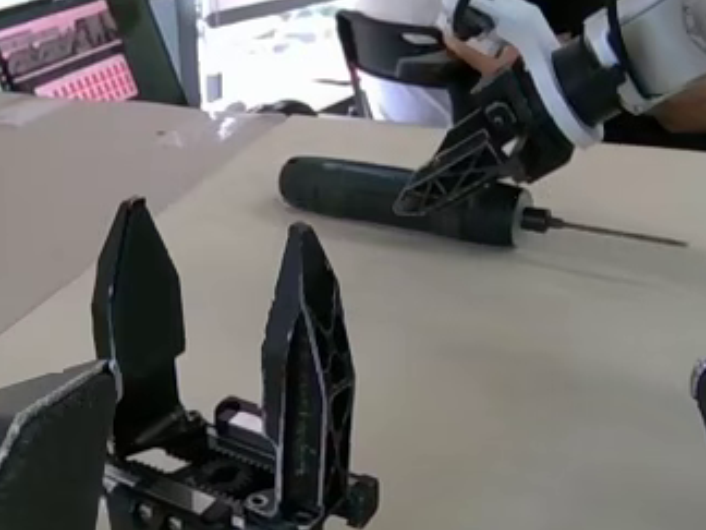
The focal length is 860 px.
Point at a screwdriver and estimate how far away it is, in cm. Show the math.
Location: (330, 186)
Endpoints: (278, 182), (686, 242)
Apparent span = sqrt((686 - 278)**2 + (242 - 182)**2) = 412 px
Actual span ~ 27.5 cm
Distance from the camera = focal length * actual span / apparent span = 860 * 27.5 / 412 = 57.4 cm
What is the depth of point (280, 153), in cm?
71.5
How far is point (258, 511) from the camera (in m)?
0.227
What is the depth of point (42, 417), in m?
0.080
